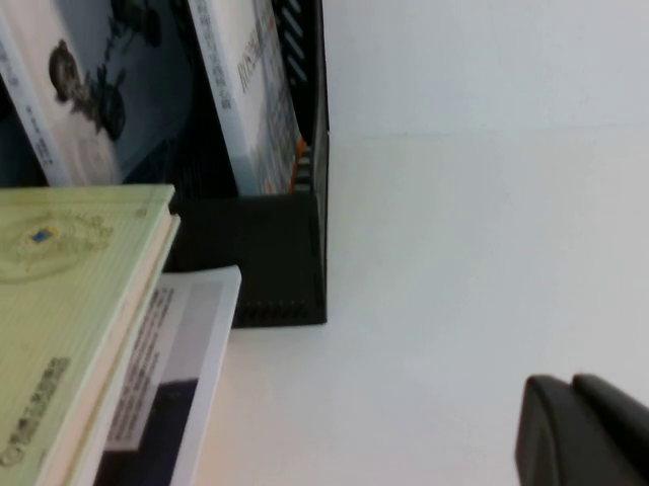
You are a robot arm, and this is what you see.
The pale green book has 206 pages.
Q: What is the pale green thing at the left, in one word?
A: Book
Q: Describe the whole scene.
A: A black holder with books standing in it sits on a white surface against a pale wall. More books, including a pale green one, lie in front of it on the left. The right side is mostly empty, with a dark gripper tip at the bottom corner.
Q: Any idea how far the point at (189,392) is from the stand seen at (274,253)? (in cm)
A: 9.3 centimetres.
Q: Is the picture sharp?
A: No, it looks somewhat soft and blurry, especially in the fine print.
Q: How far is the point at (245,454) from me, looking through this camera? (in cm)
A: 30.1 centimetres.
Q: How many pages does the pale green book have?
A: 206 pages
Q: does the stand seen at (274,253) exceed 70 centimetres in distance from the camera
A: No.
